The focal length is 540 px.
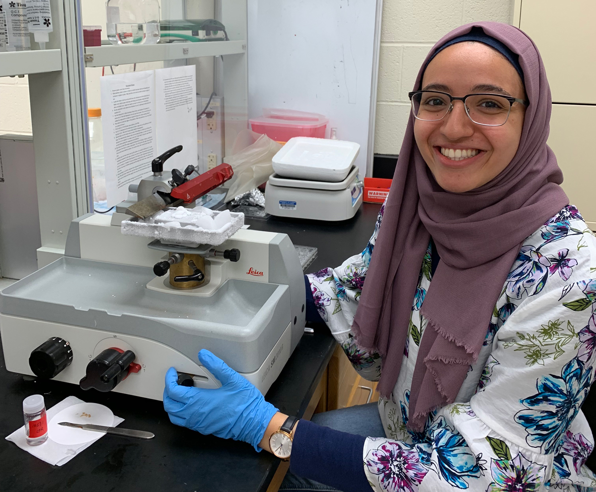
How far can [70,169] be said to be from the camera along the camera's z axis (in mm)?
1250

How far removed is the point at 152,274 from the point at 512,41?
0.84 m

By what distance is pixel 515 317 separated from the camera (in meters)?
0.88

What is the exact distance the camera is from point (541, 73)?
38.6 inches

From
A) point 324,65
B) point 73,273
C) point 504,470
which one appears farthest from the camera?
point 324,65

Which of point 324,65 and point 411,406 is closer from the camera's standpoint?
point 411,406

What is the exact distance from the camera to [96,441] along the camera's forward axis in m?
0.91

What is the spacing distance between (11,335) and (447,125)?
0.91m

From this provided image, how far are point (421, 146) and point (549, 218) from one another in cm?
29

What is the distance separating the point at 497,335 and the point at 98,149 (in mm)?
1163

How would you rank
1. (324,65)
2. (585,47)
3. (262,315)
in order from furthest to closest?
(324,65)
(585,47)
(262,315)

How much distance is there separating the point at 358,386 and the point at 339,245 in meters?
0.56

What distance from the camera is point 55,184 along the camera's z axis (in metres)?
1.27

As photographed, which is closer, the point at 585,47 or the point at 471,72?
the point at 471,72

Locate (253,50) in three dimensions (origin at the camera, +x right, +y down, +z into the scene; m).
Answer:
(-0.20, -0.89, 2.48)

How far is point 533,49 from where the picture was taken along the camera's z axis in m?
0.97

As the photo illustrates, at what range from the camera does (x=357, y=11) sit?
7.54 feet

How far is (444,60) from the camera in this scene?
99 centimetres

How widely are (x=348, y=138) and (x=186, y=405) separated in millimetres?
1792

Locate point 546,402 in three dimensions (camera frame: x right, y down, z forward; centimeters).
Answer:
(38, 24, 82)

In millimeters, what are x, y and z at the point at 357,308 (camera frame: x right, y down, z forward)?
(139, 146, 1268)

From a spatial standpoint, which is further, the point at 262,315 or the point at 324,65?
the point at 324,65

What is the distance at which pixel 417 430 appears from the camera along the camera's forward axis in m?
1.07
